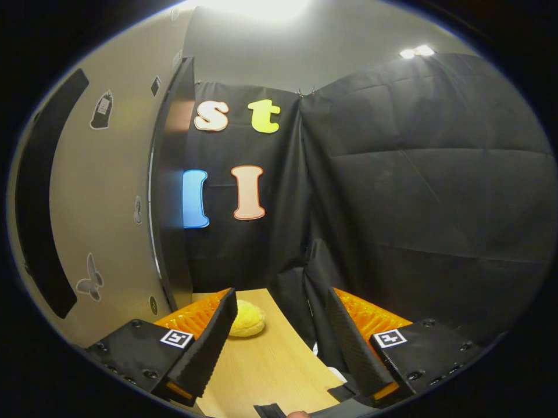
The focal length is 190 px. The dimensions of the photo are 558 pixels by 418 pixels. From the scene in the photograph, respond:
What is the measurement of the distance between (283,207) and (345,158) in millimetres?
413

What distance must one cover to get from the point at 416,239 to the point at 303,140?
782 millimetres

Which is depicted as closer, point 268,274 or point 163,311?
point 163,311

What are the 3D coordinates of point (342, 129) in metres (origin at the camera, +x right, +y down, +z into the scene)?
(0.271, -0.392, 0.699)

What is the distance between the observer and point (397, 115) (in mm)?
478

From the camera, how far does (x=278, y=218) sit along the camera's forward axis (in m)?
0.94

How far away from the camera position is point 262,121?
91.1 centimetres

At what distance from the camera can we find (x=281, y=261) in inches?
36.62

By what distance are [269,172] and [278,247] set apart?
1.417ft

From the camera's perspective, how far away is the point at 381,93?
0.52m

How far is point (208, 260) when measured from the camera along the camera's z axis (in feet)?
2.63

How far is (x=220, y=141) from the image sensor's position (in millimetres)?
827

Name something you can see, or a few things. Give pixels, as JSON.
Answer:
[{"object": "wooden table", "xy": [269, 371]}, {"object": "long dark handle", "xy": [40, 197]}]

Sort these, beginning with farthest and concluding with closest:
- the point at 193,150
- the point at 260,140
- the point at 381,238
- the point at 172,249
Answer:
the point at 260,140 > the point at 193,150 > the point at 381,238 > the point at 172,249

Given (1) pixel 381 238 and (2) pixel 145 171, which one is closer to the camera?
(2) pixel 145 171

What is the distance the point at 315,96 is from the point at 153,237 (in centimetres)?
107.9

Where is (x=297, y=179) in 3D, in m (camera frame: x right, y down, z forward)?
(0.094, -0.173, 0.947)

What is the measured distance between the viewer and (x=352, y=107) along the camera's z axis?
2.123 feet
